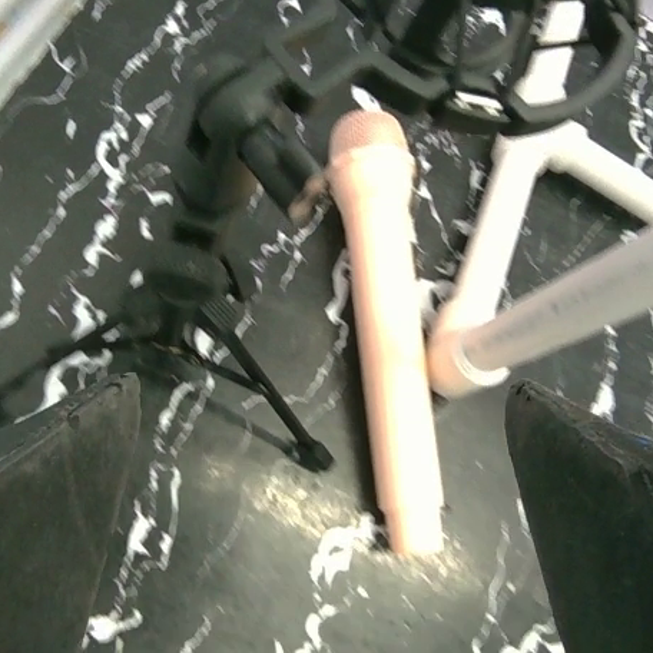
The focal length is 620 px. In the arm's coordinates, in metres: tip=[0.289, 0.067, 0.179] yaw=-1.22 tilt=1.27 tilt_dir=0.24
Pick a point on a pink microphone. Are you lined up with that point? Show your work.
Pink microphone: pixel (373, 166)
Spot straight below the gripper: (212, 472)
Gap right in the picture: about 0.068 m
Gap up in the picture: about 0.157 m
Picture right, in the arm's axes = (cos(yaw), sin(yaw)) = (cos(-1.22), sin(-1.22)) = (0.344, -0.939)
Picture up, in the arm's axes = (-sin(yaw), cos(yaw)) = (0.939, 0.344)
Move = gap right * picture right + gap up * picture up = 0.068 * (0.344, -0.939) + 0.157 * (0.939, 0.344) = (0.171, -0.010) m
New position = tip + move = (0.289, 0.067) + (0.171, -0.010) = (0.460, 0.057) m
Length of the move = sqrt(0.171^2 + (-0.010)^2) = 0.171 m
Lined up (within 0.02 m)? 0.171 >= 0.02, so no
